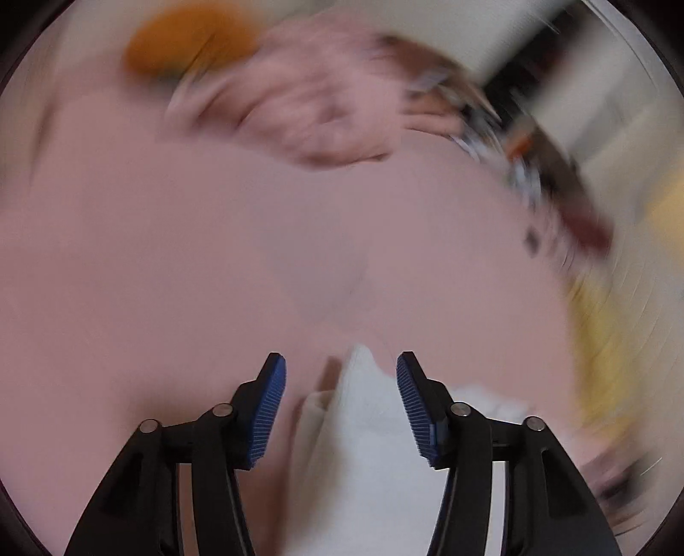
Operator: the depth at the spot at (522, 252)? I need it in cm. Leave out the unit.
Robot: 68
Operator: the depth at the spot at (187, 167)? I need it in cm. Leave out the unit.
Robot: 27
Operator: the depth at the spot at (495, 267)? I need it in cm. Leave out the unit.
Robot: 51
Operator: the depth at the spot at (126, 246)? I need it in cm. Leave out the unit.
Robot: 19
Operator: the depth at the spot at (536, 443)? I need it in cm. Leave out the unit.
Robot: 5
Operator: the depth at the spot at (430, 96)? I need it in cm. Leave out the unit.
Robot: 72
